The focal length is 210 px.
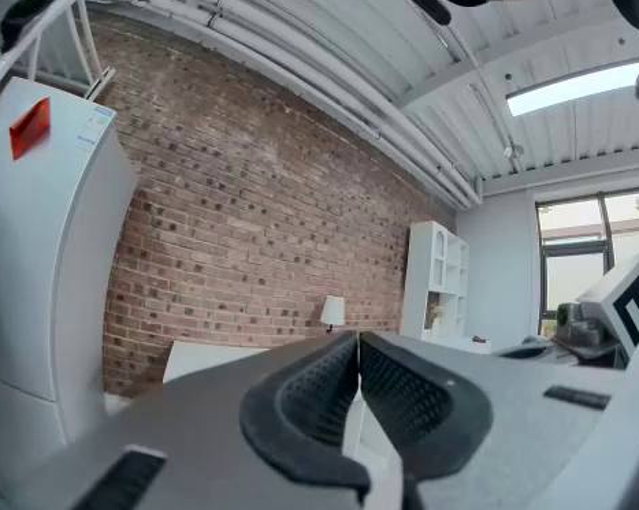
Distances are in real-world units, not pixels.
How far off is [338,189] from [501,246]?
225.0 cm

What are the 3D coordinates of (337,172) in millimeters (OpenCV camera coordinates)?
(123, -624, 1493)

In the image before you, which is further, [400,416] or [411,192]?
[411,192]

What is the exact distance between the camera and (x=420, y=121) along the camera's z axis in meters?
1.542

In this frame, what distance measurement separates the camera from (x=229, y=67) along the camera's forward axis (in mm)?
1031

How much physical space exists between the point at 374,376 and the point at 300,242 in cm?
125.9

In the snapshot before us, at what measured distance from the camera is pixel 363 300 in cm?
162.3

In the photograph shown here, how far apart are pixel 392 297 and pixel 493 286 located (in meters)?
1.512

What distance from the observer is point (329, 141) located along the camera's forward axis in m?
1.448

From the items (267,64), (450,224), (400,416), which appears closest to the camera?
(400,416)

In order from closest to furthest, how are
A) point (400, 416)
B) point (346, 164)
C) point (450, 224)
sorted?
point (400, 416) → point (346, 164) → point (450, 224)

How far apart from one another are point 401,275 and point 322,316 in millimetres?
982

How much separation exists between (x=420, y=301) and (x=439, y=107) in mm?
1826

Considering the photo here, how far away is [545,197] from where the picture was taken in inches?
63.73

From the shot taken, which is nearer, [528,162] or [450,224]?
[528,162]

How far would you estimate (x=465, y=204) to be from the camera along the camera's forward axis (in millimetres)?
2213

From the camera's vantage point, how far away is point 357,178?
5.257 feet

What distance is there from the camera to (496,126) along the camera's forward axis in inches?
52.71

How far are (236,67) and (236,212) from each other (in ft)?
3.280

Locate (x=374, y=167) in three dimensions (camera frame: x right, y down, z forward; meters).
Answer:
(0.475, -0.788, 1.703)

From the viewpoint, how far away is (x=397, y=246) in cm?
187.0

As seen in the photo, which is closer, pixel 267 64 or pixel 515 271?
pixel 267 64

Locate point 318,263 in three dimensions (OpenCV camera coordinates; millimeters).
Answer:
(-10, 56, 1405)
